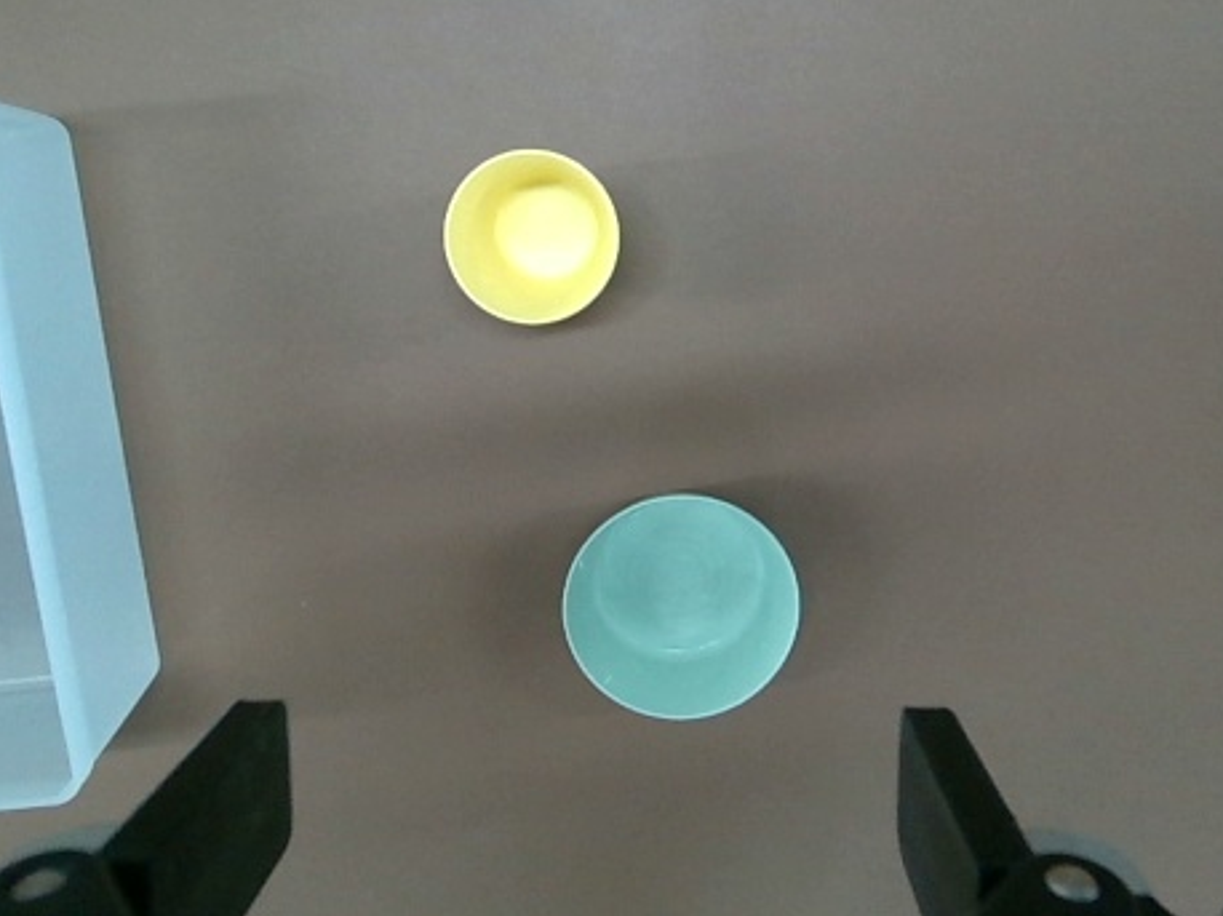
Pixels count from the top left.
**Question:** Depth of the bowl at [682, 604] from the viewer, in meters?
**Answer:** roughly 0.566 meters

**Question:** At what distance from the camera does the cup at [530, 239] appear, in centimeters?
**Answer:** roughly 53.0 centimeters

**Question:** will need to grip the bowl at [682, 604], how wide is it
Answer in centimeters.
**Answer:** roughly 12.5 centimeters

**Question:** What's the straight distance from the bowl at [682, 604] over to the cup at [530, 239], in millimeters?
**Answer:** roughly 215 millimeters

